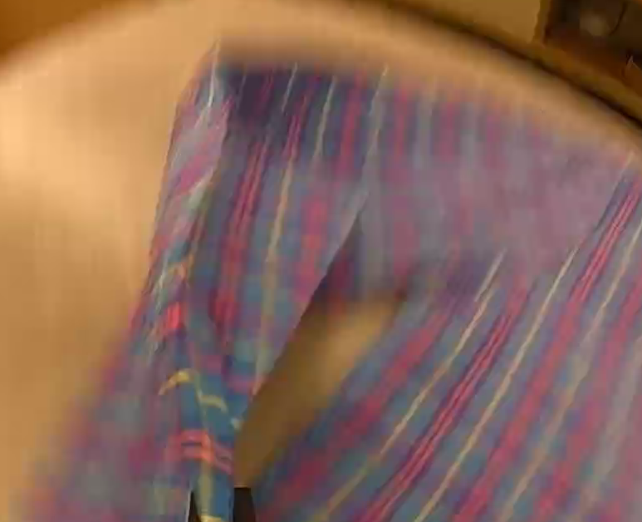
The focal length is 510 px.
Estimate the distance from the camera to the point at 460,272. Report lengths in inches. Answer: 9.9
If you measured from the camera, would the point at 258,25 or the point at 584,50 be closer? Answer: point at 258,25
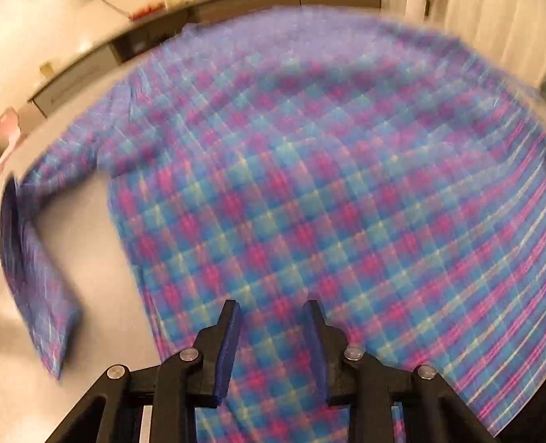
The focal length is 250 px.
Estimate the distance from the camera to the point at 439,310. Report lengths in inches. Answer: 5.0
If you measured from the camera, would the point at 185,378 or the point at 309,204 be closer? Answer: point at 185,378
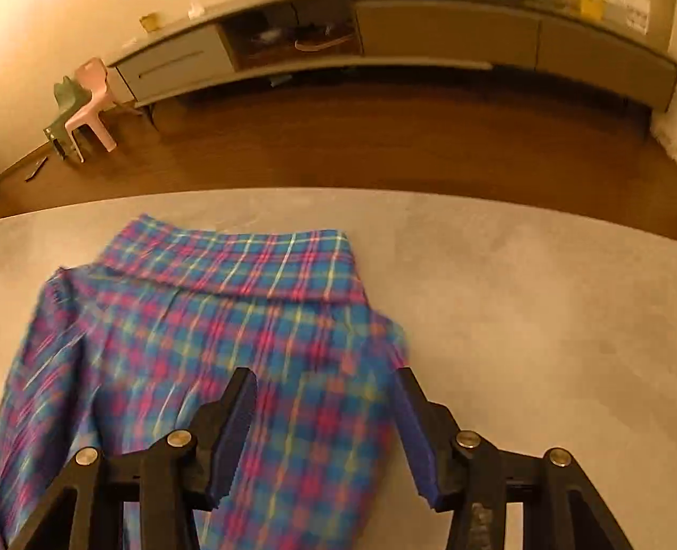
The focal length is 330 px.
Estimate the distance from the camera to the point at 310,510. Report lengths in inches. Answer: 5.2
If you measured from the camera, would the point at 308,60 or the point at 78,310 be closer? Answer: point at 78,310
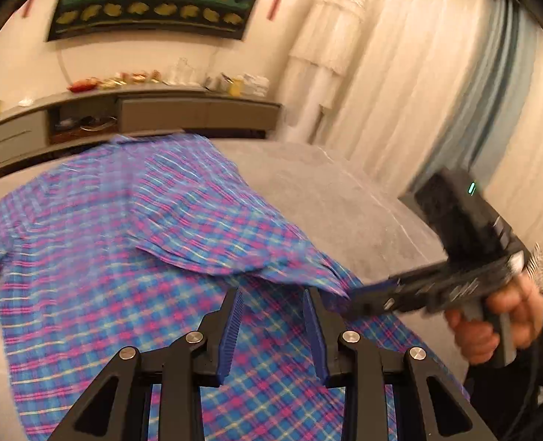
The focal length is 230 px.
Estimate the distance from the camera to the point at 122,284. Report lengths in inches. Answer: 7.3
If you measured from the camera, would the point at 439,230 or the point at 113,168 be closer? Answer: point at 439,230
